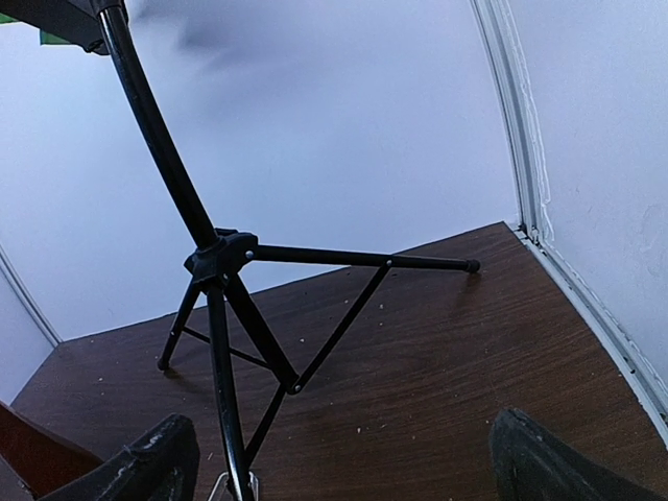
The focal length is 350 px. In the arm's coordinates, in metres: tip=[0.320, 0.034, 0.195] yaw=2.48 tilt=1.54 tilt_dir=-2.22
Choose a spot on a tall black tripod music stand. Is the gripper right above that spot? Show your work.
Tall black tripod music stand: pixel (225, 251)
Going straight down, the gripper lands: below the image
Gap right in the image ≈ -0.091 m
Gap up in the image ≈ 0.175 m
Image right, in the arm's axes = (cos(yaw), sin(yaw)) = (cos(2.48), sin(2.48)) = (-0.789, 0.614)
Image up, in the arm's axes = (-sin(yaw), cos(yaw)) = (-0.614, -0.789)
Move = gap right × image right + gap up × image up = -0.091 × (-0.789, 0.614) + 0.175 × (-0.614, -0.789) = (-0.036, -0.194) m
Target = tip + move = (0.320, 0.034) + (-0.036, -0.194) = (0.284, -0.160) m
Length of the move = √((-0.036)² + (-0.194)²) = 0.197 m
Lined up (within 0.02 m)? 0.197 ≥ 0.02, so no
